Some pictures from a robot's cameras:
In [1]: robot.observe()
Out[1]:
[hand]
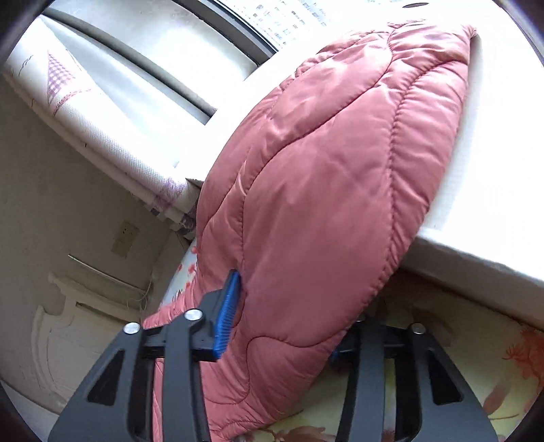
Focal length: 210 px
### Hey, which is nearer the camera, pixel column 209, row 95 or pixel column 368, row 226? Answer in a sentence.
Between pixel column 209, row 95 and pixel column 368, row 226, the lens is nearest to pixel column 368, row 226.

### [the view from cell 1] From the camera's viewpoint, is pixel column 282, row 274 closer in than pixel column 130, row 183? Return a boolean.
True

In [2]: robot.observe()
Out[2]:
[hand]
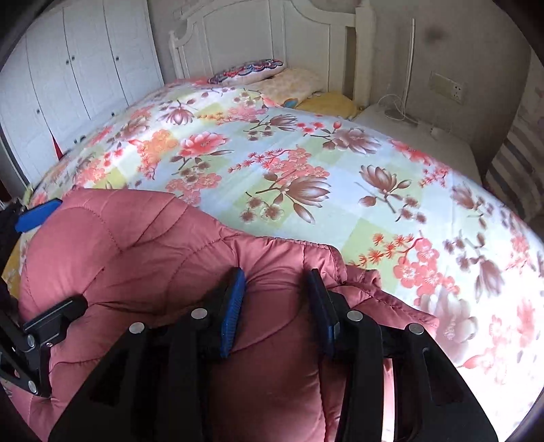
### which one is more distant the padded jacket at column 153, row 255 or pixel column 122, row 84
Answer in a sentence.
Looking at the padded jacket at column 153, row 255 and pixel column 122, row 84, the one further back is pixel column 122, row 84.

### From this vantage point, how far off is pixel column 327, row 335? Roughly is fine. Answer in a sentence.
The estimated depth of pixel column 327, row 335 from the camera is 0.07 metres.

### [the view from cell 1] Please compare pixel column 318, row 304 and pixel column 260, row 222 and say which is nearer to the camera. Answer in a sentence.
Between pixel column 318, row 304 and pixel column 260, row 222, the one closer to the camera is pixel column 318, row 304.

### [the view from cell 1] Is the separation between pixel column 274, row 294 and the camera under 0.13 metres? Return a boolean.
True

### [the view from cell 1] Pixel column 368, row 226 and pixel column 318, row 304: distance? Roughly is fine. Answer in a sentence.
Pixel column 368, row 226 and pixel column 318, row 304 sit about 0.03 metres from each other.

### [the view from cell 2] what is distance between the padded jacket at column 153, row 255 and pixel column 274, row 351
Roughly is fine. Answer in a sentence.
The straight-line distance between the padded jacket at column 153, row 255 and pixel column 274, row 351 is 0.10 metres.

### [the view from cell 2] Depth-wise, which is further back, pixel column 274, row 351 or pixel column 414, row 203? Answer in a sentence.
Given pixel column 274, row 351 and pixel column 414, row 203, the farther one from the lens is pixel column 414, row 203.

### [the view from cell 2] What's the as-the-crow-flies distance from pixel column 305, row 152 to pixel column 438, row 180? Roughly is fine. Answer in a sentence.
Pixel column 305, row 152 and pixel column 438, row 180 are 0.20 metres apart.

